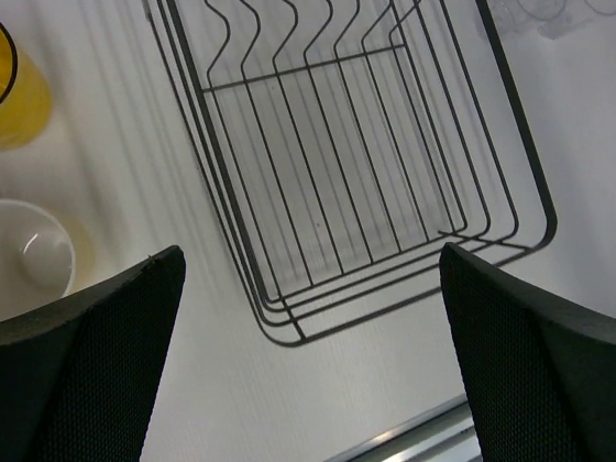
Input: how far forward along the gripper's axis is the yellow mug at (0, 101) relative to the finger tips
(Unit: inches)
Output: The yellow mug at (0, 101) is 5.7 inches ahead.
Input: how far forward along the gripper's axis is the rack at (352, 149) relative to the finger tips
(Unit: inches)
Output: The rack at (352, 149) is 8.8 inches ahead.
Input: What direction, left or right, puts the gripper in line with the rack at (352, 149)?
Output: Right!
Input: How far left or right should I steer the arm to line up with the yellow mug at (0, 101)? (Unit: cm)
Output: Roughly 20.0 centimeters to the left.
